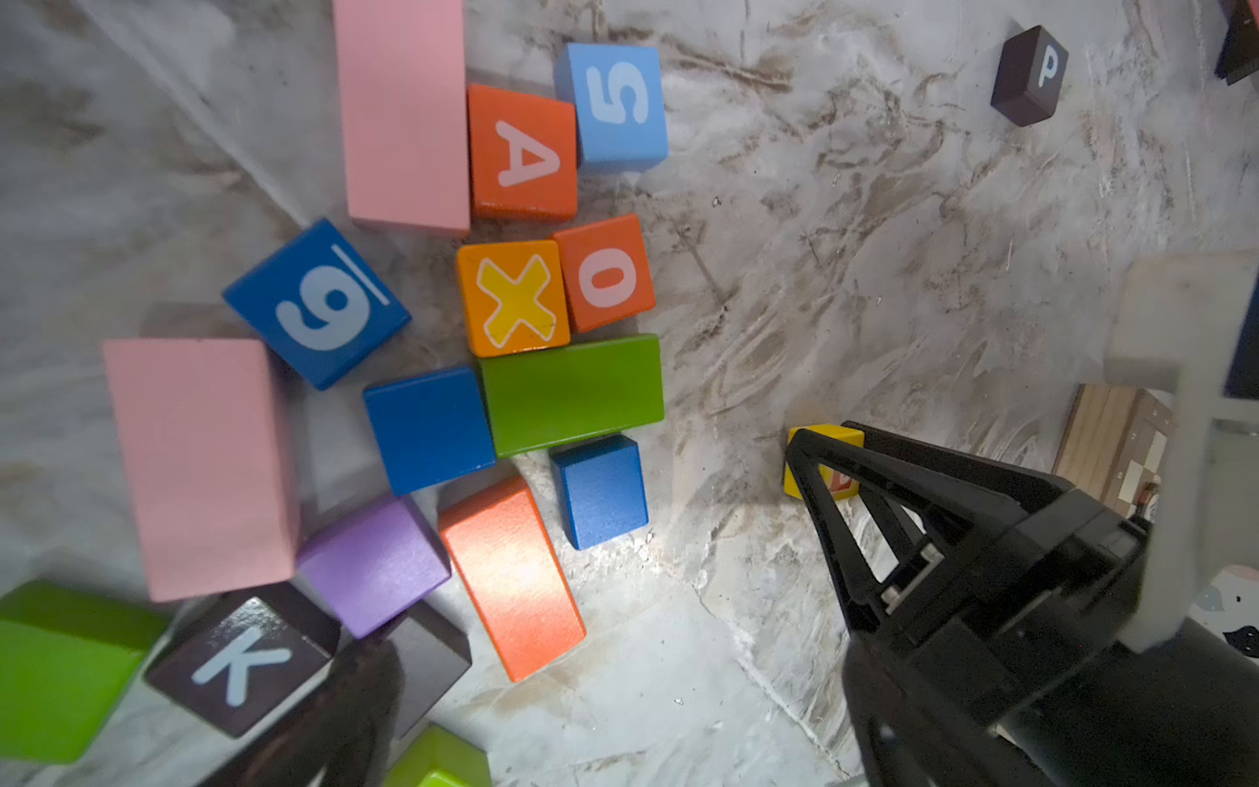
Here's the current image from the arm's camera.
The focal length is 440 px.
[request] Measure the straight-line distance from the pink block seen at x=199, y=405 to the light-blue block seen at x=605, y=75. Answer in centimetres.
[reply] roughly 13.4cm
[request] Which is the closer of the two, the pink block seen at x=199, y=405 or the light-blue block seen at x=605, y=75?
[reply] the pink block
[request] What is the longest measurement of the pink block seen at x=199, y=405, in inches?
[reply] roughly 2.3in
